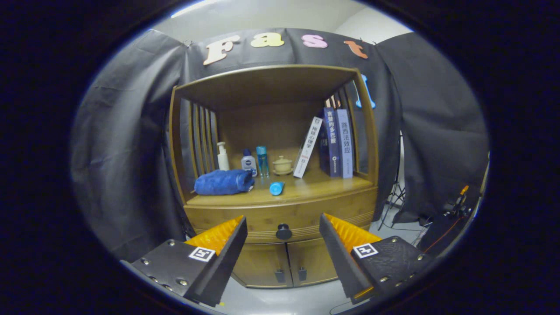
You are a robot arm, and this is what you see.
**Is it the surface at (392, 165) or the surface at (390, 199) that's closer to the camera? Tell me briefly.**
The closer one is the surface at (392, 165).

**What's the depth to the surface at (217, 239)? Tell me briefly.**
About 90 millimetres.

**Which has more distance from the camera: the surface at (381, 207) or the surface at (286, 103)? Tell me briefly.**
Probably the surface at (381, 207).

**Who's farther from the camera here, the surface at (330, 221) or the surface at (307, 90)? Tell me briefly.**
That's the surface at (307, 90).

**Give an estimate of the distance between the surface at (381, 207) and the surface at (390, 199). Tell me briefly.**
About 144 millimetres.

